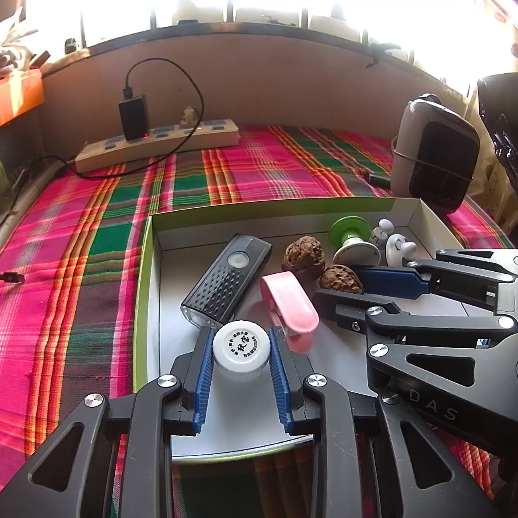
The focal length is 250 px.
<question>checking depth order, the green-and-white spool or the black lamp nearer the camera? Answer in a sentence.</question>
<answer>The black lamp is nearer.</answer>
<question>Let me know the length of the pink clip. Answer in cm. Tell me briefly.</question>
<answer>Around 4.6 cm long.</answer>
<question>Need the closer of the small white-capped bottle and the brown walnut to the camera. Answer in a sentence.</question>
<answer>The small white-capped bottle sits closer.</answer>
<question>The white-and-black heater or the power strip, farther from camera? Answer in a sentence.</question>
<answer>The farther one is the power strip.</answer>
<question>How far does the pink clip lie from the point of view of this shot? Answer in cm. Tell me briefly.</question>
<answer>Close to 12.3 cm.</answer>
